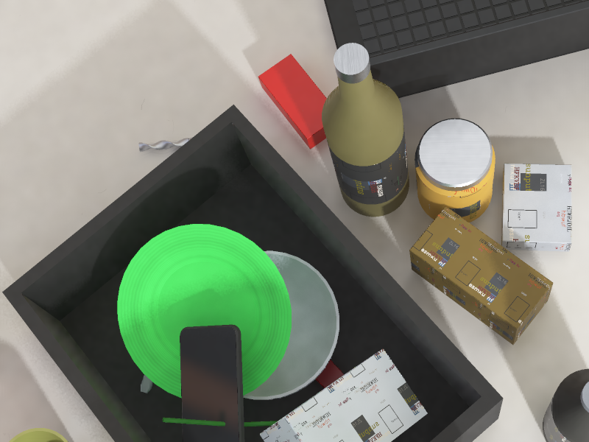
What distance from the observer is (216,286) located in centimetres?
110.0

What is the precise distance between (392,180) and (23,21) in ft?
1.713

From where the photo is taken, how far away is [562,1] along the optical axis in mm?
1252

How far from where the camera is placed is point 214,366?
1059mm

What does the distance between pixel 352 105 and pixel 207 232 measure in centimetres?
19.9

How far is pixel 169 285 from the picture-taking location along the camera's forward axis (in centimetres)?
111.1

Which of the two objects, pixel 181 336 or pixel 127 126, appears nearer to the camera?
pixel 181 336

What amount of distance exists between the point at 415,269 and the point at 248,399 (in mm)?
222

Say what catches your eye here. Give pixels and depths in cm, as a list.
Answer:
- jar (455,169): 109.5 cm

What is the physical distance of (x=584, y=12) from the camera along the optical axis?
1.053m

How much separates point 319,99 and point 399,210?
15.2cm

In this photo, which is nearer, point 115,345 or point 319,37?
point 115,345

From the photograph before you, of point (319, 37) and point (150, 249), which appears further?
point (319, 37)

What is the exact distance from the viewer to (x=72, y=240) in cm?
112.1

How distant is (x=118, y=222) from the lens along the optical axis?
44.84 inches

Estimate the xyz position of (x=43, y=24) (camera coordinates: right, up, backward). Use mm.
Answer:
(-303, 237, -1348)

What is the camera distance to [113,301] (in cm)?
121.8

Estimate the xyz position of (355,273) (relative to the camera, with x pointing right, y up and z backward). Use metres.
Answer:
(0.063, -0.055, -1.155)
